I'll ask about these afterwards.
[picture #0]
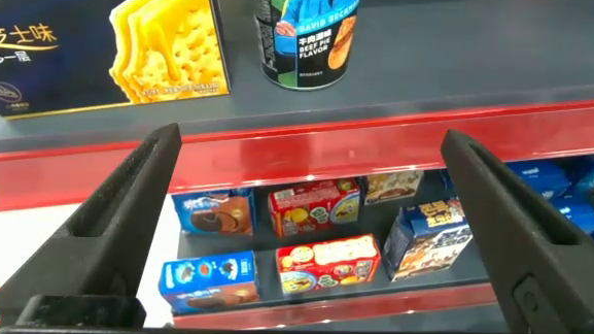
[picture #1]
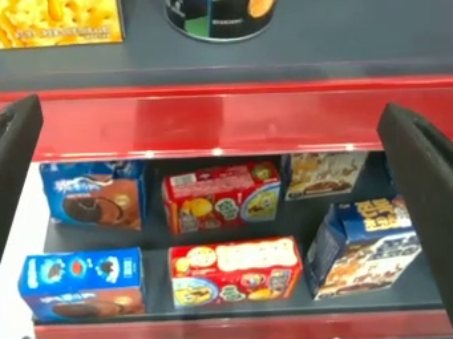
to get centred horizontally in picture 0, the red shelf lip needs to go left.
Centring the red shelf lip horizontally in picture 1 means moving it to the left.
